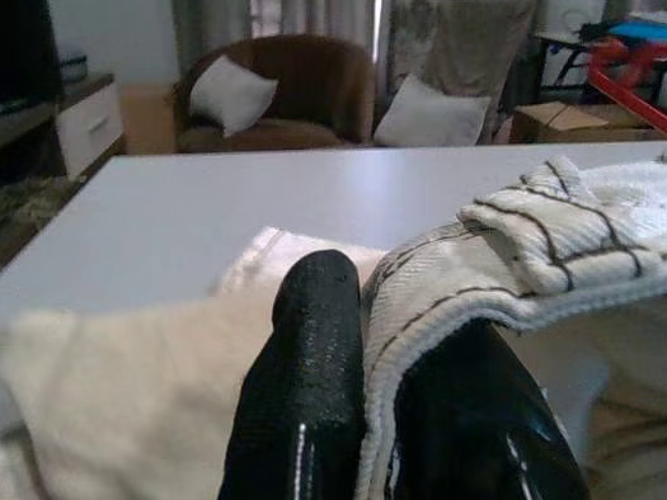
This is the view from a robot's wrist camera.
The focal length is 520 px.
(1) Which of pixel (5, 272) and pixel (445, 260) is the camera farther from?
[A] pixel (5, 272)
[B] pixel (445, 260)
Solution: A
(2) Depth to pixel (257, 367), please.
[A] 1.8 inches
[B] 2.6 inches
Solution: B
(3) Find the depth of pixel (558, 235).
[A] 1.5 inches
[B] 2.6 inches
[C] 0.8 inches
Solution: B
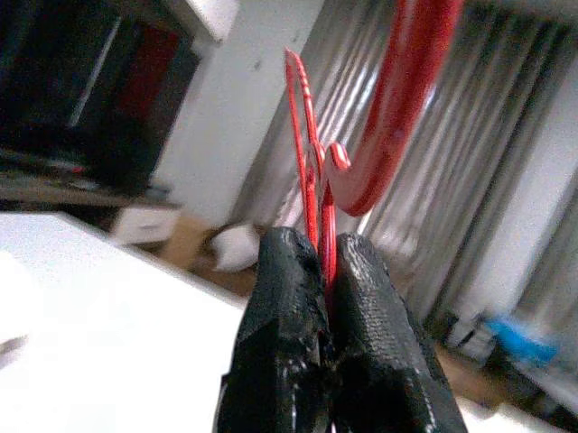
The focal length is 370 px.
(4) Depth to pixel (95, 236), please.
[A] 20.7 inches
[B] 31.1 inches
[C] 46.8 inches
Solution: B
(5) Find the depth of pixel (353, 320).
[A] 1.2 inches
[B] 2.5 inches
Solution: B
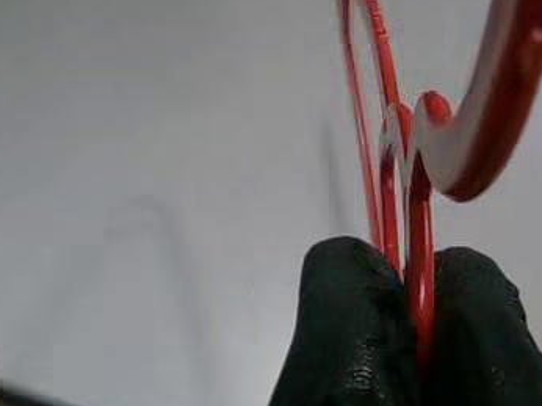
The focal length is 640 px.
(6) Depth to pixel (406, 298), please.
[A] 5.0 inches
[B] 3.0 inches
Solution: B
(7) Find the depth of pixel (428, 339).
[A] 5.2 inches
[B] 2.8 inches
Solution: B
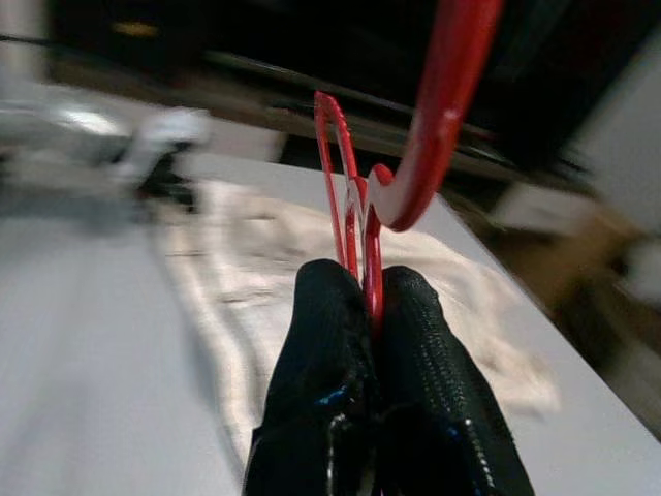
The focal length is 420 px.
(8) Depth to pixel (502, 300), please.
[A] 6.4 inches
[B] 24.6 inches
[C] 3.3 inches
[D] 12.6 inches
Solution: B
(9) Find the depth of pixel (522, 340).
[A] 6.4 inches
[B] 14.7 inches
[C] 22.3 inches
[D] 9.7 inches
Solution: C
